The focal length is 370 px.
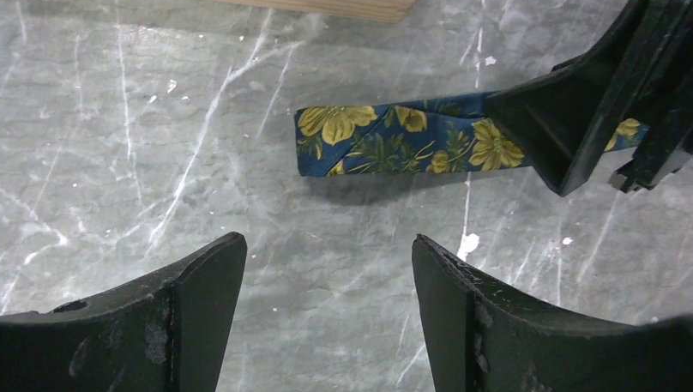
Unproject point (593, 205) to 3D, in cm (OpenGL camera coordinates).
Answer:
(18.5, -0.7, -27.6)

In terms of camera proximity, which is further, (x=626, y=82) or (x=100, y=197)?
(x=100, y=197)

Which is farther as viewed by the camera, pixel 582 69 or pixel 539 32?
pixel 539 32

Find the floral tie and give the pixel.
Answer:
[399,139]

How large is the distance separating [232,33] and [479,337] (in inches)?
8.30

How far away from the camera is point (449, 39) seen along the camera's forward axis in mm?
247

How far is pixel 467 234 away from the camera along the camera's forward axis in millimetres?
254

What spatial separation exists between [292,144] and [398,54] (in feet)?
0.298

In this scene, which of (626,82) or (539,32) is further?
(539,32)

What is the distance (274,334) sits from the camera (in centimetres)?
22.9

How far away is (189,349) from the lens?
0.096 m

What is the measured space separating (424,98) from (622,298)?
0.720 ft

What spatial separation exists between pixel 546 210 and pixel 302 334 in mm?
192

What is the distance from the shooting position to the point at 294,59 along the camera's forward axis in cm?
22.5

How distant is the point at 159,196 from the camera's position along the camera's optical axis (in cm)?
21.2

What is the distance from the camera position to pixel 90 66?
202mm

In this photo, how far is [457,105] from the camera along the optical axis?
239 mm

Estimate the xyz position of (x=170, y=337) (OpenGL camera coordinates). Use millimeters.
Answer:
(-41, -33, -85)
